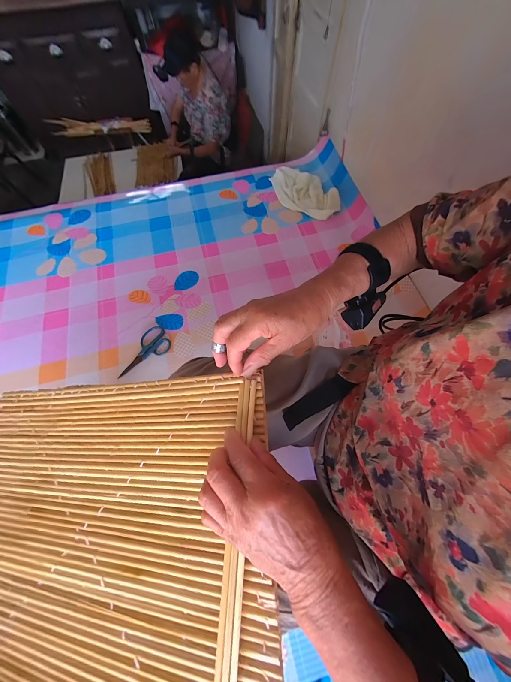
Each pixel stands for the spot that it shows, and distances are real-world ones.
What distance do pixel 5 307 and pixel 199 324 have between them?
0.606 m

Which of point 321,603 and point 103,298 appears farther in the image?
point 103,298

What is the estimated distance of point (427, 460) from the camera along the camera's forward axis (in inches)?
8.41

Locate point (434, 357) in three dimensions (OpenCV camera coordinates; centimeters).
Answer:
(15.9, 1.3, 21.9)

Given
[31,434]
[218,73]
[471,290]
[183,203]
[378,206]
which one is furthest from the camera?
[218,73]

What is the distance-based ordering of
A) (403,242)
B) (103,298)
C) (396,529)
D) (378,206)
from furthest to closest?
(103,298) > (378,206) > (403,242) > (396,529)

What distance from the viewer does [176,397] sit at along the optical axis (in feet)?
1.049

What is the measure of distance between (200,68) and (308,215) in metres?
1.106

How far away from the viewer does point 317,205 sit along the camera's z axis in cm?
84.9

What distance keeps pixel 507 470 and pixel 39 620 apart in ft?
1.579

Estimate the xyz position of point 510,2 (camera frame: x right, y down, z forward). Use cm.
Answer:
(31.4, -41.7, 28.5)

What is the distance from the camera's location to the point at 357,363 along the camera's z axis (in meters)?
0.372

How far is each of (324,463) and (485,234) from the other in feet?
1.049

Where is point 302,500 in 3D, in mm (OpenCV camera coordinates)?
(40, 133, 214)

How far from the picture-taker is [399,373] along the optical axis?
249mm

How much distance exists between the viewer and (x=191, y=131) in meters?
1.523

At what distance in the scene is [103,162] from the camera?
163.1 cm

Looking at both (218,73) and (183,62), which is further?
(218,73)

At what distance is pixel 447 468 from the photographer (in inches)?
7.75

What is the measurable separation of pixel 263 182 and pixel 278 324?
91.1 cm

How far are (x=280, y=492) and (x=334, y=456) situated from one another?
16.1 centimetres

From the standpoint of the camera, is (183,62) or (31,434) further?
(183,62)

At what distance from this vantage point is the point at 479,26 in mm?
302
